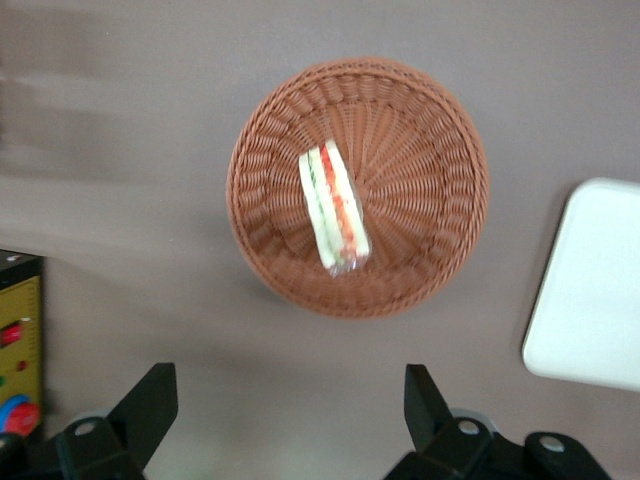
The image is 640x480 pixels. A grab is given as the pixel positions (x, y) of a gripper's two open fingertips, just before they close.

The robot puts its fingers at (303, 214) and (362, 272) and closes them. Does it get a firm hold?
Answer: Yes

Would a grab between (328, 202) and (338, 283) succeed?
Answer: No

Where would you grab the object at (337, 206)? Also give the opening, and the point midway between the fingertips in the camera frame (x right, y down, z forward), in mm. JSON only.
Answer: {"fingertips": [[313, 245], [371, 227]], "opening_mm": 63, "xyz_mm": [20, -9, 403]}

